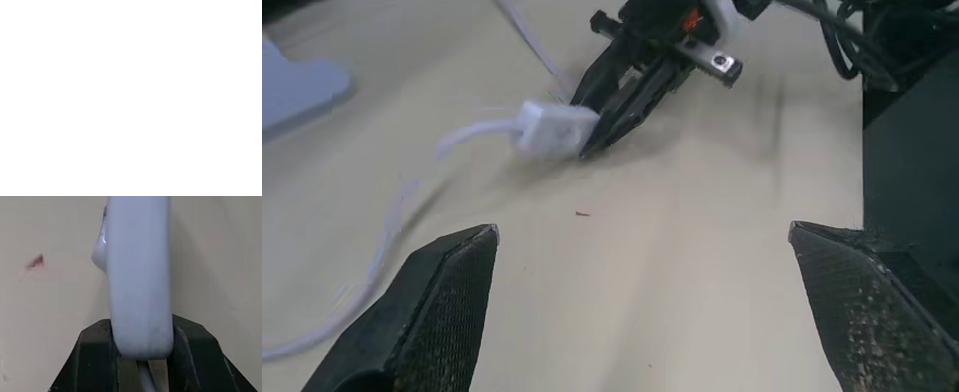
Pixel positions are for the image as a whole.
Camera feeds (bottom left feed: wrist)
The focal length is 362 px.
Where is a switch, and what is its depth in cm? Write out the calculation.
Pixel: (140, 232)
Edges: (103, 217), (169, 219)
Span in the image = √((169 - 103)² + (219 - 217)²) = 66 px
Real span ≈ 1.5 cm
Distance = focal length · real span / span in the image = 362 · 1.5 / 66 = 8.2 cm
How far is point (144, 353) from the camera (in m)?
0.080
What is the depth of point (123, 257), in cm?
8.0
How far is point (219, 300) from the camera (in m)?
0.118
